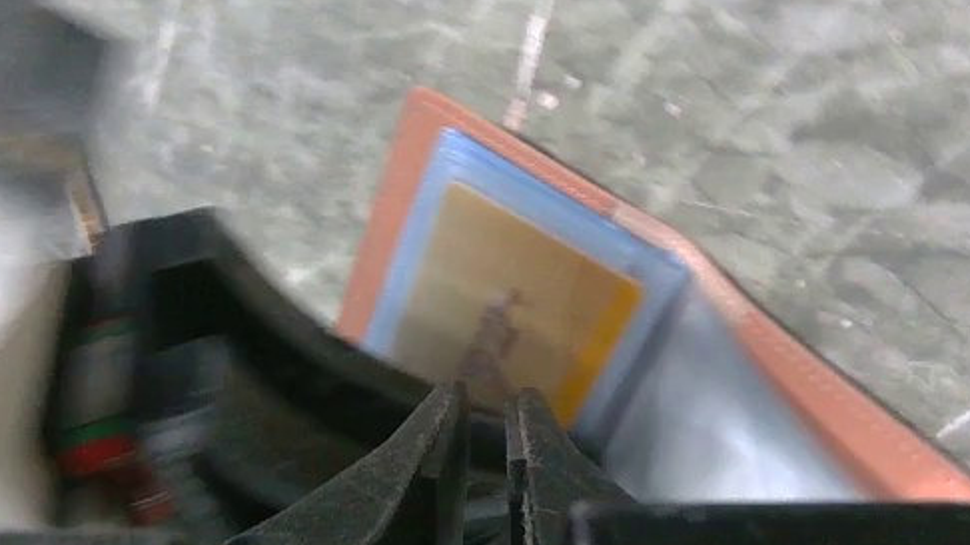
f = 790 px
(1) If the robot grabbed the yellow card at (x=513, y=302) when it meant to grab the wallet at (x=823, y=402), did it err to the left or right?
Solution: Left
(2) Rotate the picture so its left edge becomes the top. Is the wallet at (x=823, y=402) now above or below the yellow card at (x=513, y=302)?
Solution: Below
